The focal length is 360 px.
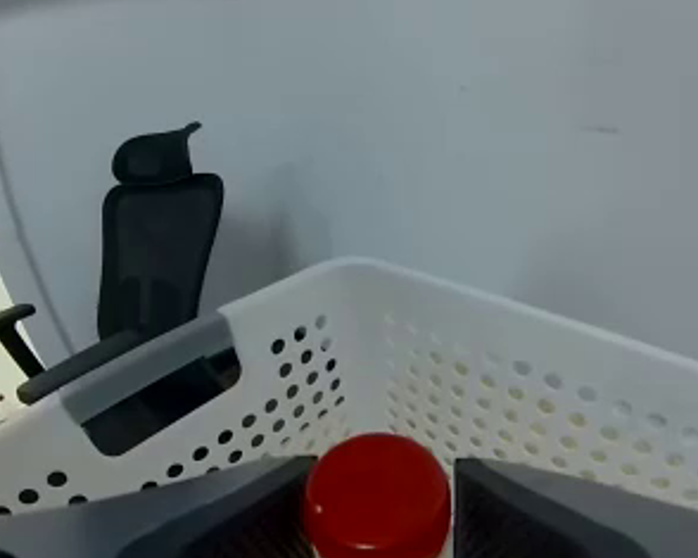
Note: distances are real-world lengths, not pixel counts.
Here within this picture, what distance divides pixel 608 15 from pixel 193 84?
1301 millimetres

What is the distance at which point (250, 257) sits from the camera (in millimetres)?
1589

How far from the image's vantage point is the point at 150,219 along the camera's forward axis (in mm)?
962

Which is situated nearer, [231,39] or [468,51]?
[468,51]

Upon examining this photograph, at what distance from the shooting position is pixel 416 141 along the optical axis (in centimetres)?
75.0

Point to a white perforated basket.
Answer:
(630,416)

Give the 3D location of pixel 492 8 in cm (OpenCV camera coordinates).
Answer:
(23.8, -47.1, 50.5)

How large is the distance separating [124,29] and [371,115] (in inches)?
37.36

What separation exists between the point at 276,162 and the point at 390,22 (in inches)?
27.81

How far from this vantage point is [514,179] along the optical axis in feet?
1.967

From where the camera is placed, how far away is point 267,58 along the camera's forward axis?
3.617ft

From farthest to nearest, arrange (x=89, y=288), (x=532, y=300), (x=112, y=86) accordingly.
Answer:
(x=89, y=288) → (x=112, y=86) → (x=532, y=300)

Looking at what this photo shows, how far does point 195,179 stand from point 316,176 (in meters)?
0.369

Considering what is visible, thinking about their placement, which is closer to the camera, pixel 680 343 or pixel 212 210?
pixel 680 343

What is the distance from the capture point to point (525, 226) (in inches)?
24.14

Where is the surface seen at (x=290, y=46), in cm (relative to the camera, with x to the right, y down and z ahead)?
(-18.7, -70.3, 98.3)

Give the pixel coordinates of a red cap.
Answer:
[376, 506]

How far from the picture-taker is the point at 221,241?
151.2 centimetres

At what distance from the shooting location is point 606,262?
0.509 meters
